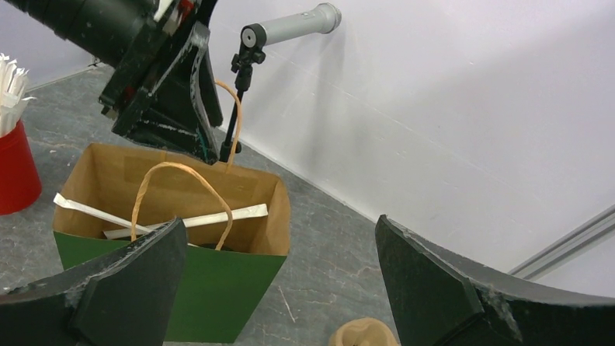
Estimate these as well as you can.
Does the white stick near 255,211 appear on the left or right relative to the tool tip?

left

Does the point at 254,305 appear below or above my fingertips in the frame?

below

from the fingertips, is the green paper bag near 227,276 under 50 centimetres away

yes

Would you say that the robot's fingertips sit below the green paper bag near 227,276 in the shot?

no

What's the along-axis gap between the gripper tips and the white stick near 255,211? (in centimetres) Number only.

15.7

